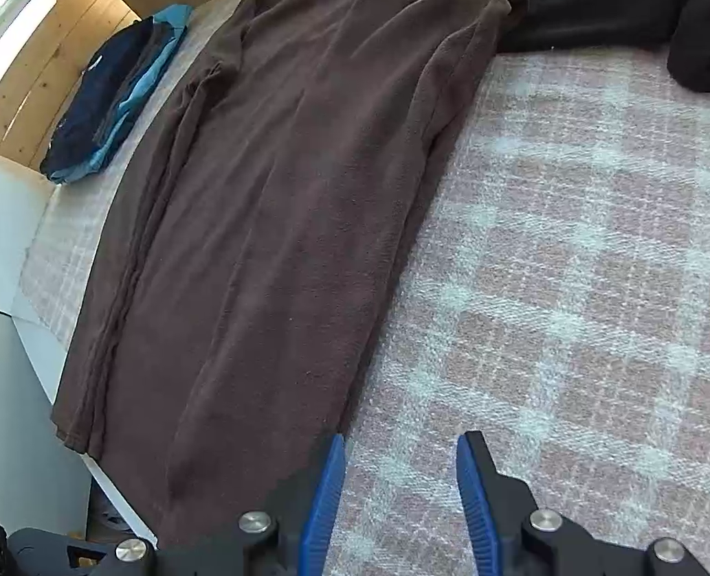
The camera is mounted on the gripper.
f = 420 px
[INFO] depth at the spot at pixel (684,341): 0.11 m
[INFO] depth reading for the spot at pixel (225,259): 0.26 m
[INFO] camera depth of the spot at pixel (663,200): 0.13 m
